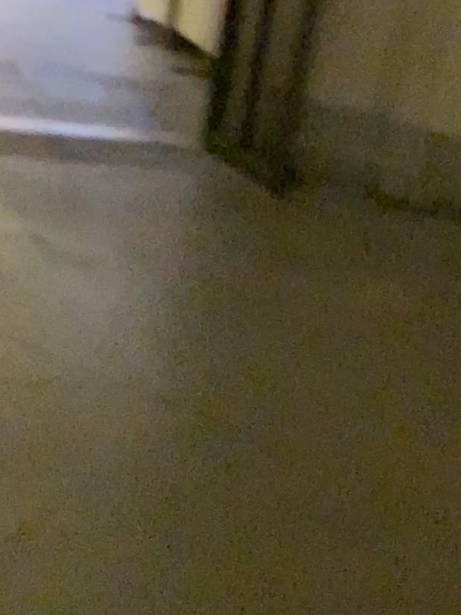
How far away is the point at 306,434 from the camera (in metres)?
2.84

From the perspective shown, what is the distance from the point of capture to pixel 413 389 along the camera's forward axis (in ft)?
10.5

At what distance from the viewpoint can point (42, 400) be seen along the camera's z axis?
109 inches

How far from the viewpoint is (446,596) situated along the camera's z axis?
2.30 m

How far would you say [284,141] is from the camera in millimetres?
4962

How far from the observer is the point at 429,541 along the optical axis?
248 centimetres

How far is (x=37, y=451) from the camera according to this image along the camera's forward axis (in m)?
2.54

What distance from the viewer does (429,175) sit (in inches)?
194

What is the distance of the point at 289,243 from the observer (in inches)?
168

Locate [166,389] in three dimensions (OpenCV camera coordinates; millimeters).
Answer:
(-157, 197, 2951)
